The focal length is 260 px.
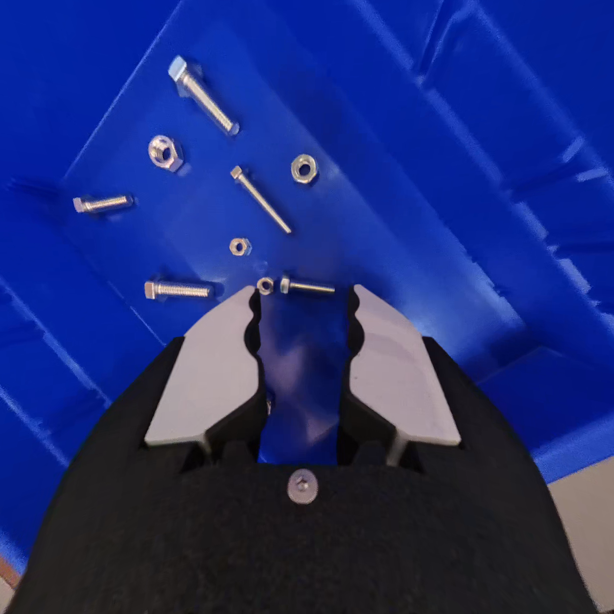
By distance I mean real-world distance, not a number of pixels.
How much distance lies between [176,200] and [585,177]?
0.179 m

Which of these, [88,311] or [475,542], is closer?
[475,542]

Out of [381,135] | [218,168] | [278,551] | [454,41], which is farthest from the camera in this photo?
[218,168]

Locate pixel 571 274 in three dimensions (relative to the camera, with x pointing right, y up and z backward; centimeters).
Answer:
(8.8, 1.1, -8.6)

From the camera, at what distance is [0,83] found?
11.9 cm

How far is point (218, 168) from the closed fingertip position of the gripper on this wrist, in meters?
0.087

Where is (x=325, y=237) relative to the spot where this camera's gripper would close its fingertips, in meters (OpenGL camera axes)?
(0.011, 0.030, -0.003)

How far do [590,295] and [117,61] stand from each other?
0.239 meters

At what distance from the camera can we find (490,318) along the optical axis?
139 millimetres

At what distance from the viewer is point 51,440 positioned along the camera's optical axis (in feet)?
0.361

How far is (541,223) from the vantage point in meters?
0.082

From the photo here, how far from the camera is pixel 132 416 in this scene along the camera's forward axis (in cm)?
6.5

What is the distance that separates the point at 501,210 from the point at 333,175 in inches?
3.18

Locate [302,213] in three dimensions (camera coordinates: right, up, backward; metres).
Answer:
(-0.003, 0.053, -0.146)

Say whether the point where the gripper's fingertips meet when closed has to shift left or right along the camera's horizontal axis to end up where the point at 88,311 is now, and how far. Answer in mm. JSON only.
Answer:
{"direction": "left", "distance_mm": 131}

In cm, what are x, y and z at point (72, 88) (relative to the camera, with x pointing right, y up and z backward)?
(-12.3, 11.5, -13.5)

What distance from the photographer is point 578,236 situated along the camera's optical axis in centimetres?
7.5

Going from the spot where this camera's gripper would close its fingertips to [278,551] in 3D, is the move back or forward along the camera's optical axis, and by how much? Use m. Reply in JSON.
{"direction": "back", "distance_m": 0.102}

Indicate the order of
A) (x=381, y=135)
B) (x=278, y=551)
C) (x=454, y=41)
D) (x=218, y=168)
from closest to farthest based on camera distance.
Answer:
(x=278, y=551) < (x=454, y=41) < (x=381, y=135) < (x=218, y=168)

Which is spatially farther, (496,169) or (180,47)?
(180,47)

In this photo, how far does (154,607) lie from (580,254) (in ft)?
0.416

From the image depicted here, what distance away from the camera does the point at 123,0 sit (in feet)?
0.398

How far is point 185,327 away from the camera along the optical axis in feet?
0.573

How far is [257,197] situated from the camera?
14.0 centimetres

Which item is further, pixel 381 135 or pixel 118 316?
pixel 118 316

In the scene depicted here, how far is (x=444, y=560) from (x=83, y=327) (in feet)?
0.608
